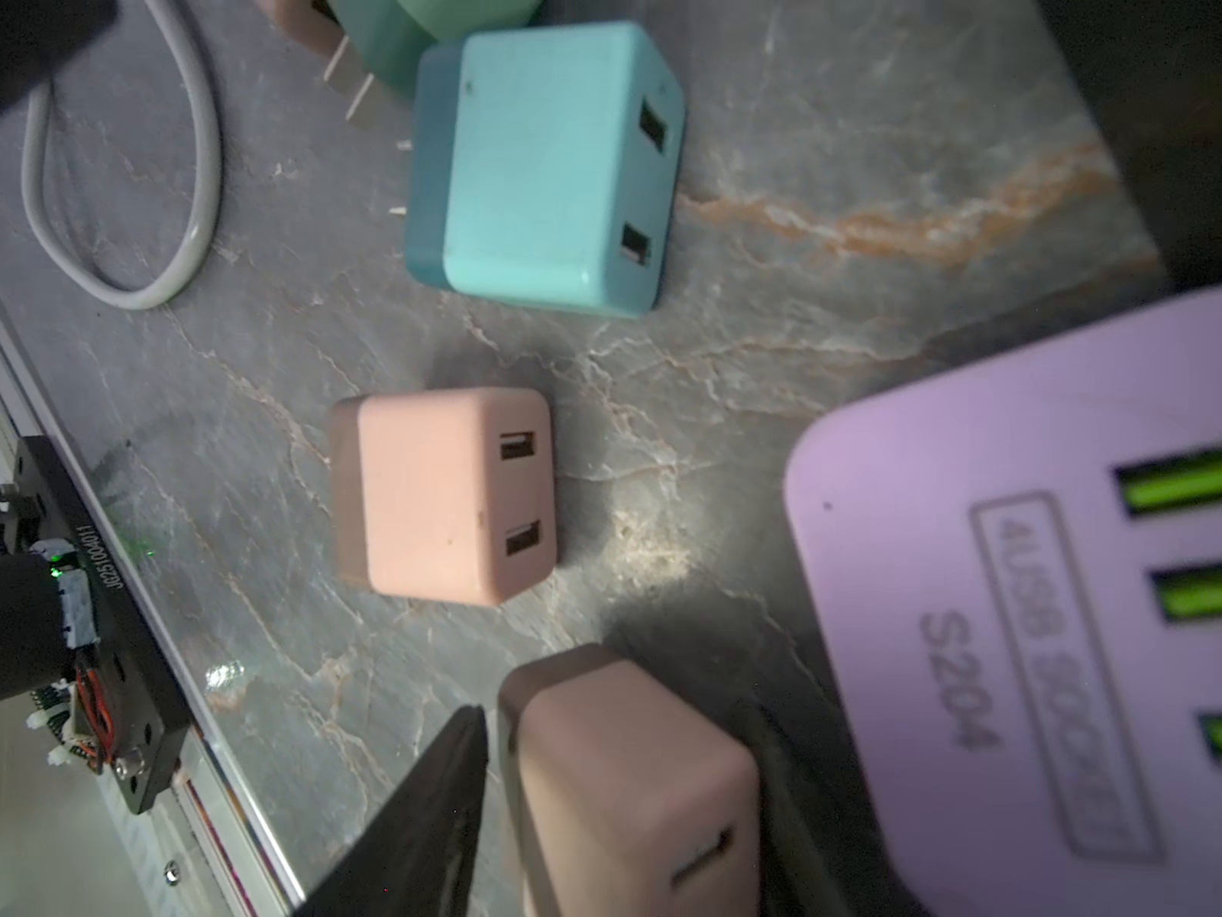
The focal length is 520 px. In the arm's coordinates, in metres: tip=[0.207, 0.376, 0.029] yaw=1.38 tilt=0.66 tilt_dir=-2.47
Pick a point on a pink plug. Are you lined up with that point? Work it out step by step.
Pink plug: pixel (631, 785)
Spot straight below the gripper: (603, 736)
Error right in the picture ≈ 0.017 m
Error up in the picture ≈ 0.009 m, ignoring height (the point only appears below the landing spot because of the viewpoint)
Picture right, in the arm's axes = (cos(yaw), sin(yaw)) = (cos(1.38), sin(1.38)) = (0.190, 0.982)
Picture up, in the arm's axes = (-sin(yaw), cos(yaw)) = (-0.982, 0.190)
Move = error right × picture right + error up × picture up = 0.017 × (0.190, 0.982) + 0.009 × (-0.982, 0.190) = (-0.006, 0.018) m
Goal = tip + move = (0.207, 0.376) + (-0.006, 0.018) = (0.201, 0.394) m
Length of the move = √((-0.006)² + 0.018²) = 0.019 m
Lined up (within 0.02 m)? 0.019 < 0.02, so yes
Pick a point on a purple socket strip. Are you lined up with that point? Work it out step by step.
Purple socket strip: pixel (1058, 556)
Spot straight below the gripper: (603, 736)
Error right in the picture ≈ 0.060 m
Error up in the picture ≈ 0.042 m
Picture right, in the arm's axes = (cos(yaw), sin(yaw)) = (cos(1.38), sin(1.38)) = (0.190, 0.982)
Picture up, in the arm's axes = (-sin(yaw), cos(yaw)) = (-0.982, 0.190)
Move = error right × picture right + error up × picture up = 0.060 × (0.190, 0.982) + 0.042 × (-0.982, 0.190) = (-0.030, 0.067) m
Goal = tip + move = (0.207, 0.376) + (-0.030, 0.067) = (0.177, 0.443) m
Length of the move = √((-0.030)² + 0.067²) = 0.073 m
Lined up (within 0.02 m)? 0.073 ≥ 0.02, so no
